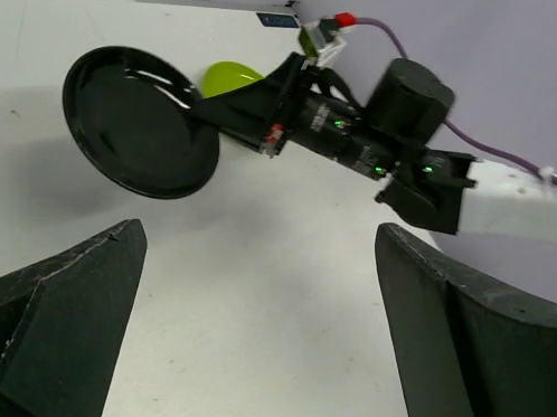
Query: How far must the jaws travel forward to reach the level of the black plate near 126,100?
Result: About 22.9 centimetres.
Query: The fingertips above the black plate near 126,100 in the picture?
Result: No.
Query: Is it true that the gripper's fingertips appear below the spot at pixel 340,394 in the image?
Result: No.
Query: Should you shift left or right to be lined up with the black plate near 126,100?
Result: Hmm, left.
